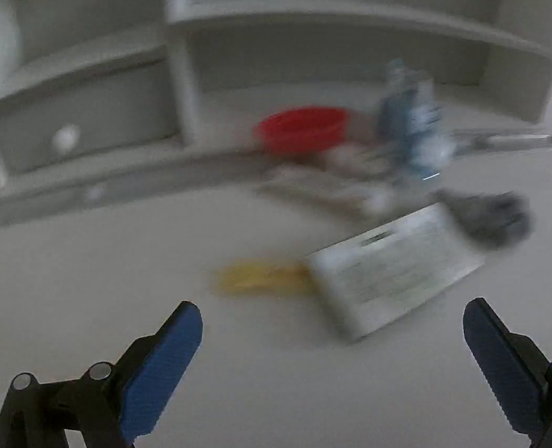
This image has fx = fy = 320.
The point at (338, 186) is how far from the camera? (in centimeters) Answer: 26.0 centimeters
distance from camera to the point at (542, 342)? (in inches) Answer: 6.8 inches
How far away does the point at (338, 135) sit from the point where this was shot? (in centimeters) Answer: 29.1 centimeters
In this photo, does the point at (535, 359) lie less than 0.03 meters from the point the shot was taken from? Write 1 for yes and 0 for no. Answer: 0
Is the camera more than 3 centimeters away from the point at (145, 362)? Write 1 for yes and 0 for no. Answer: 1
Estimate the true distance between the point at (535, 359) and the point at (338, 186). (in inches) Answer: 8.5 inches
